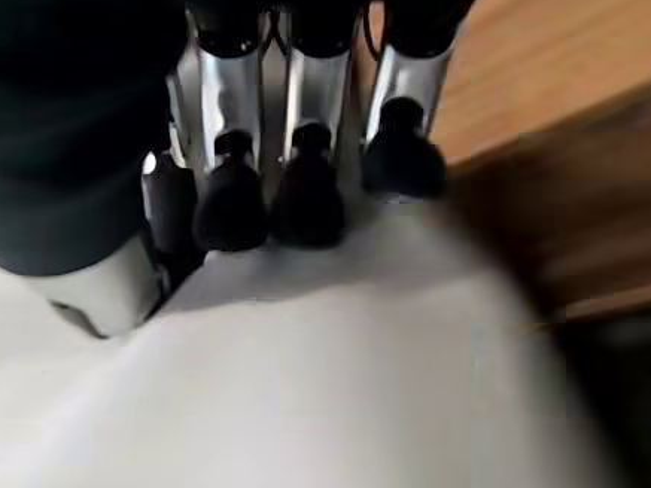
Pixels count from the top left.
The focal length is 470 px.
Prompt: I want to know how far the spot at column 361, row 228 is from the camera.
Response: 5.0 in.

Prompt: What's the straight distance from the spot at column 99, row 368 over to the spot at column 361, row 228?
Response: 3.0 in.

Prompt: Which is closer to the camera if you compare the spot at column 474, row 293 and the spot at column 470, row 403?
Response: The spot at column 470, row 403.

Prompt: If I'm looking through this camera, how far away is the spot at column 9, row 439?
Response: 4.5 in.

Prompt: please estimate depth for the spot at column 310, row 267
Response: 4.7 in.

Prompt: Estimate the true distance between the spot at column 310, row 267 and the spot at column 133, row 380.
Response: 2.0 in.

